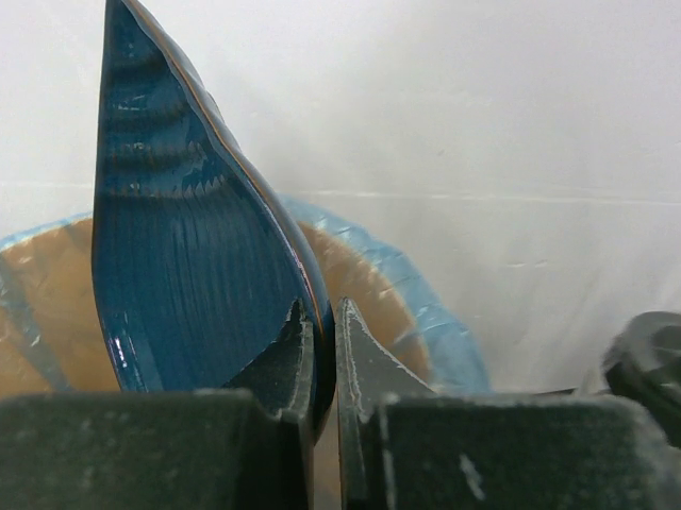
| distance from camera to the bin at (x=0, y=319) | 9.1 inches |
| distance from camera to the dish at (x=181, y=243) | 7.3 inches |
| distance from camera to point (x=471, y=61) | 10.5 inches |
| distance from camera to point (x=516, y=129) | 11.6 inches |
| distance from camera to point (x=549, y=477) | 1.2 inches |
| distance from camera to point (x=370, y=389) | 3.1 inches |
